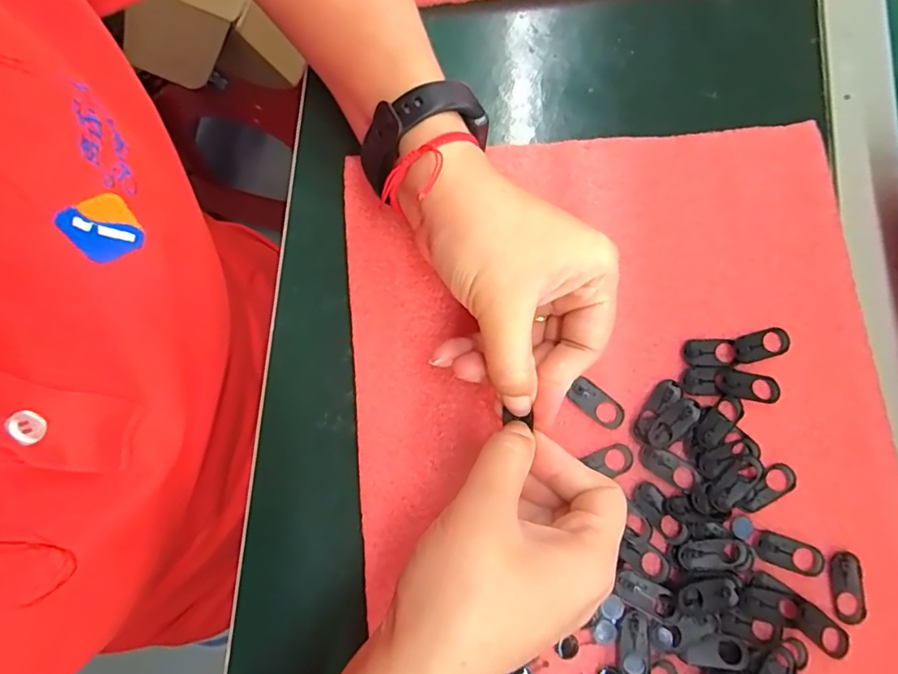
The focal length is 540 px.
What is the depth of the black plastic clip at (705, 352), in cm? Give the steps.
Edge pixels: (682, 353), (735, 353)
Physical span ≈ 2.7 cm
Span in pixels = 735 - 682 = 53 px
Distance = focal length × physical span / span in pixels = 540 × 2.7 / 53 = 27.5 cm
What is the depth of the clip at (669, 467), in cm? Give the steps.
Edge pixels: (641, 446), (696, 482)
Physical span ≈ 3.2 cm
Span in pixels = √((696 - 641)² + (482 - 446)²) = 66 px
Distance = focal length × physical span / span in pixels = 540 × 3.2 / 66 = 26.2 cm
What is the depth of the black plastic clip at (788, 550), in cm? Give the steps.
Edge pixels: (756, 542), (824, 566)
Physical span ≈ 3.4 cm
Span in pixels = √((824 - 756)² + (566 - 542)²) = 72 px
Distance = focal length × physical span / span in pixels = 540 × 3.4 / 72 = 25.5 cm
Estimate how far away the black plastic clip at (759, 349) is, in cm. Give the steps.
Edge pixels: (734, 352), (789, 338)
Physical span ≈ 2.9 cm
Span in pixels = √((789 - 734)² + (352 - 338)²) = 57 px
Distance = focal length × physical span / span in pixels = 540 × 2.9 / 57 = 27.5 cm
